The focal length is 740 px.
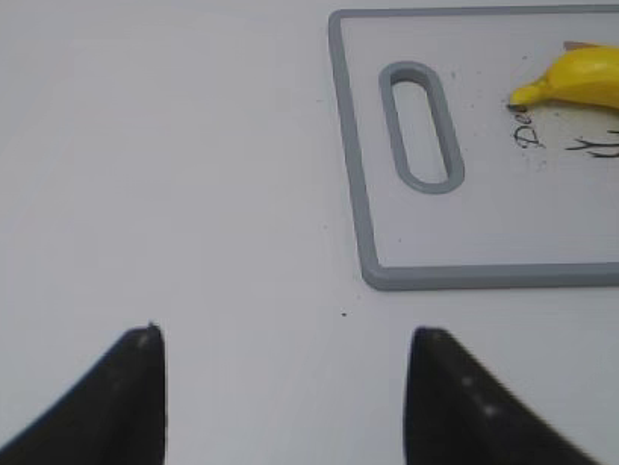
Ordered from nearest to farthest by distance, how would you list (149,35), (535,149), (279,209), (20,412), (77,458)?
(77,458)
(20,412)
(279,209)
(535,149)
(149,35)

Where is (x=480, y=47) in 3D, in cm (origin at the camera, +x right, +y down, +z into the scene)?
(11.7, -12.7, 50.9)

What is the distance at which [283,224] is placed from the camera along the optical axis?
0.419 meters

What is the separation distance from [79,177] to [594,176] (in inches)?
11.89

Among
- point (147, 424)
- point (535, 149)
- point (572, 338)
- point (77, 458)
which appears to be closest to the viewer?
point (77, 458)

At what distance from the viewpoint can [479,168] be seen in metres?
0.443

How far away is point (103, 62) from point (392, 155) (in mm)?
206

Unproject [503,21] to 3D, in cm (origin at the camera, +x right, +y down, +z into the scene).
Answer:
(13.7, -14.9, 52.8)

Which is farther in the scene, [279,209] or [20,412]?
[279,209]

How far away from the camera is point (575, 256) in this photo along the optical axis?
0.410 m

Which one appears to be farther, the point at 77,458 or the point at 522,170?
the point at 522,170

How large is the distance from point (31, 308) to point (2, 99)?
0.532 feet

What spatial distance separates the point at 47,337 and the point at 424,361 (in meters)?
0.303

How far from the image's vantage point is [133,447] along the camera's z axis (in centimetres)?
10.0

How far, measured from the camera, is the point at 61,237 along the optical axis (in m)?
0.406

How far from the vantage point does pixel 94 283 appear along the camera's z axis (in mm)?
390

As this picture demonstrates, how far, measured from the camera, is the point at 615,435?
359mm

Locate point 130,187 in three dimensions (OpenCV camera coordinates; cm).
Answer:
(-10.5, -2.7, 43.0)

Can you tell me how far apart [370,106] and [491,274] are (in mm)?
137

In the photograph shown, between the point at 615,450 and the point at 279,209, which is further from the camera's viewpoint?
the point at 279,209

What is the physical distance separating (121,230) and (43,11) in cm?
21.2

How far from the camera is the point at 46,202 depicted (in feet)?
1.378

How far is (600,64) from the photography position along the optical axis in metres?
0.460
